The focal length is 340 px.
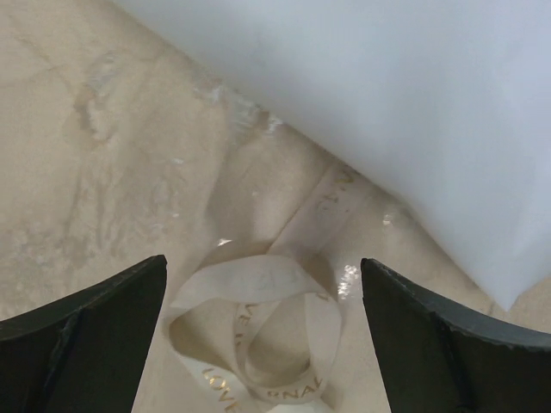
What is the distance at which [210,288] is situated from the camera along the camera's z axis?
0.196 metres

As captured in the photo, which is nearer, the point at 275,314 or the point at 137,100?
the point at 137,100

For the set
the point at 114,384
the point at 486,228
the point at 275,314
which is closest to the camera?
the point at 114,384

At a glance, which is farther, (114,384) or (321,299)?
(321,299)

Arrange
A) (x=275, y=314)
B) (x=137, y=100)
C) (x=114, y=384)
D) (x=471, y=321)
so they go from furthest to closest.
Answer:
(x=275, y=314) > (x=137, y=100) > (x=114, y=384) > (x=471, y=321)

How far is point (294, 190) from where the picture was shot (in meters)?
0.176

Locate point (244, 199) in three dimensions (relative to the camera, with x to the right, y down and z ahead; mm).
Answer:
(-19, -5, 180)

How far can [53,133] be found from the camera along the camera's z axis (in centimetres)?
18.3

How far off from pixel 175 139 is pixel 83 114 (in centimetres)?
5.2

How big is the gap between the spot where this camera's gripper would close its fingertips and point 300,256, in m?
0.042

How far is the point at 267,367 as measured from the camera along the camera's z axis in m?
0.208

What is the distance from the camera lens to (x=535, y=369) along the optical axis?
0.049m

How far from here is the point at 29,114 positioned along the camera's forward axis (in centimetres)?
18.2

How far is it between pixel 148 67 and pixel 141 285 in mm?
111

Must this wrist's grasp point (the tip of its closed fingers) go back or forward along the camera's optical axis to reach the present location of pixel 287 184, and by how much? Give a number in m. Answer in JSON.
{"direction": "forward", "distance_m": 0.027}

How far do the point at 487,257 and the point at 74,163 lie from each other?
0.713 feet

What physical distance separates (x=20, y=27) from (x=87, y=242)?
117 mm

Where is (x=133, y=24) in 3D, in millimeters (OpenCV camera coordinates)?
(-73, -91, 163)

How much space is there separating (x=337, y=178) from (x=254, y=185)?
0.142 ft

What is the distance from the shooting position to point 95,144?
18.2 centimetres

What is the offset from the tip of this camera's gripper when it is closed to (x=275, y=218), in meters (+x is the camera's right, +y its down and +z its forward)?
(0.005, -0.020, 0.033)

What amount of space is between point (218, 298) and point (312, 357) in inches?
2.66

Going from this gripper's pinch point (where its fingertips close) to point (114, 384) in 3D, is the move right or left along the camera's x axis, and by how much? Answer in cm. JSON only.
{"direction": "left", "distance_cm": 4.3}

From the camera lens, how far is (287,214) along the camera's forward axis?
180 mm

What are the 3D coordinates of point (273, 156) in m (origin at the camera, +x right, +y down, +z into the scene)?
(-0.004, -0.027, 0.172)

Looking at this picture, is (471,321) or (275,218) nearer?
(471,321)

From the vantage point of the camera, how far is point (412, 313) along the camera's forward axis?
0.093 metres
